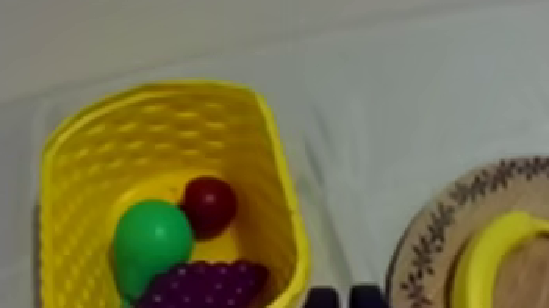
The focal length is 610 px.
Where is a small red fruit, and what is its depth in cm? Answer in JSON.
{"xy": [210, 204], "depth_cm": 52.9}
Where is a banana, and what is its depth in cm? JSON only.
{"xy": [488, 277], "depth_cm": 48.7}
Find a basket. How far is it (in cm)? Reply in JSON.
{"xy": [86, 191], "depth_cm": 49.6}
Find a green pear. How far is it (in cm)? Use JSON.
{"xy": [150, 246], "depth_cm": 47.6}
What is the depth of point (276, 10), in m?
0.690
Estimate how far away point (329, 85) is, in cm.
65.9
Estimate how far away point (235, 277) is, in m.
0.457
